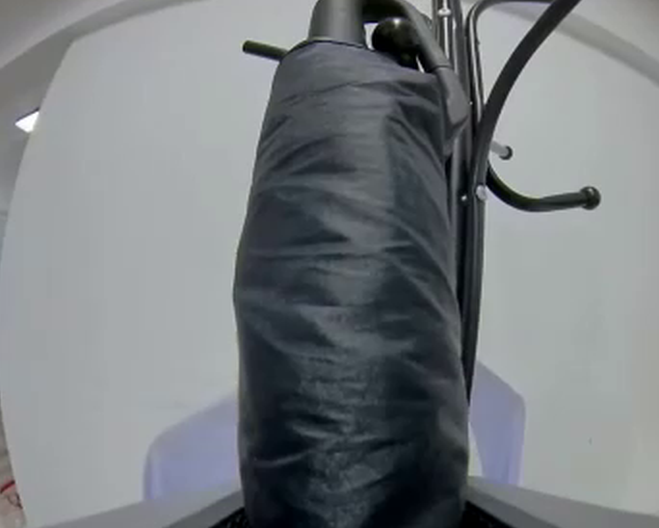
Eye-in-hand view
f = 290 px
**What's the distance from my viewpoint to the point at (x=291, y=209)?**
Approx. 8.0 centimeters.

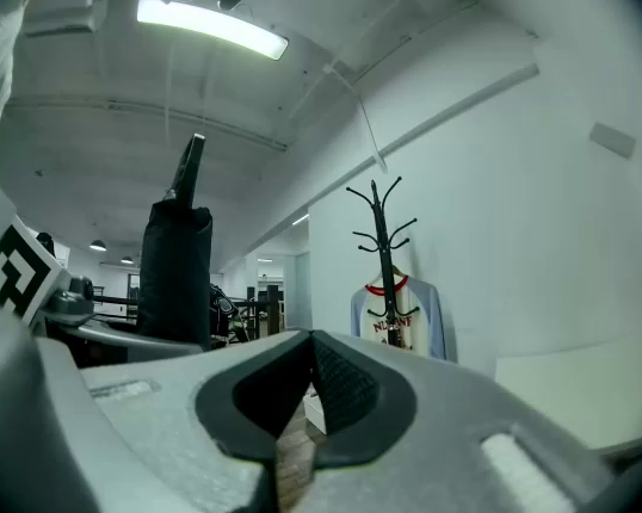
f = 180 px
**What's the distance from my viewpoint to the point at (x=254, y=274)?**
Approx. 514.9 centimeters.

